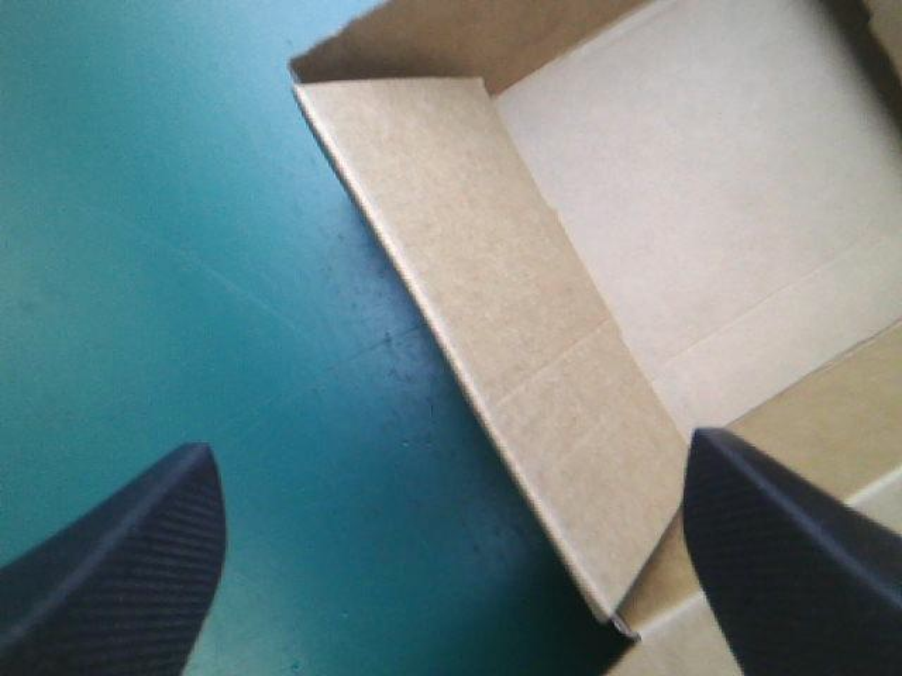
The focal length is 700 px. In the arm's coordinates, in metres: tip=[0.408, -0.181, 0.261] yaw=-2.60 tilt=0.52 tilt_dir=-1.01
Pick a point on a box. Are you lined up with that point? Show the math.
Box: pixel (630, 203)
Spot straight below the gripper: (455, 441)
Error right in the image ≈ 0.081 m
Error up in the image ≈ 0.103 m
Image right, in the arm's axes = (cos(yaw), sin(yaw)) = (cos(-2.60), sin(-2.60)) = (-0.857, -0.516)
Image up, in the arm's axes = (-sin(yaw), cos(yaw)) = (0.516, -0.857)
Move = error right × image right + error up × image up = 0.081 × (-0.857, -0.516) + 0.103 × (0.516, -0.857) = (-0.016, -0.130) m
Target = tip + move = (0.408, -0.181) + (-0.016, -0.130) = (0.392, -0.311) m
Length of the move = √((-0.016)² + (-0.130)²) = 0.131 m
Lined up (within 0.02 m)? 0.131 ≥ 0.02, so no
